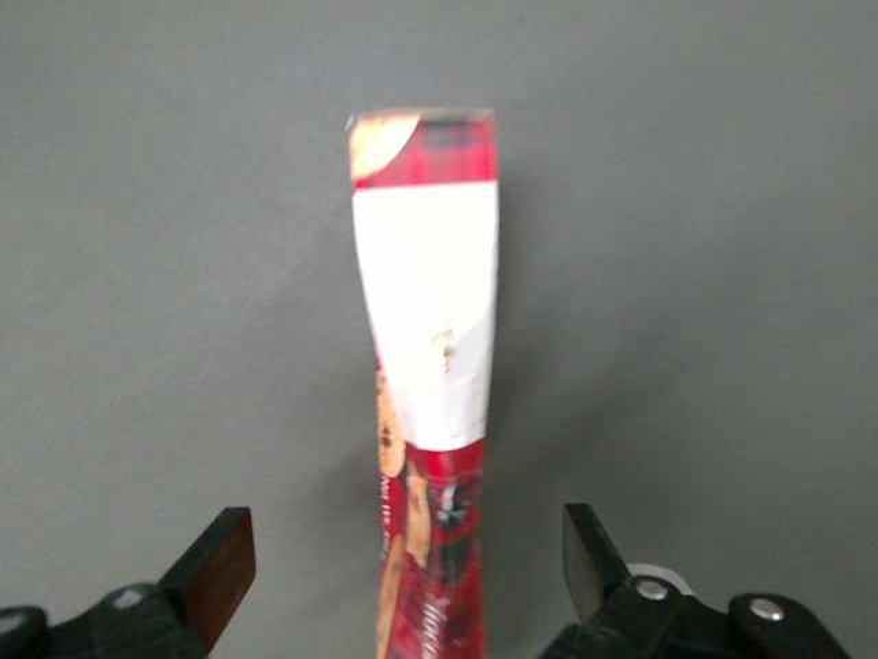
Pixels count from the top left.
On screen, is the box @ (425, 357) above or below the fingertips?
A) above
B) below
A
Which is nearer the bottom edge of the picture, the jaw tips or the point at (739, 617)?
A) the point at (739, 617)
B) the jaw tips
A
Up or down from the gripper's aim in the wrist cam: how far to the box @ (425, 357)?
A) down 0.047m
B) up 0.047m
B
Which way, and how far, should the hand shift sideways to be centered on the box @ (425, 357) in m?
Right 0.007m
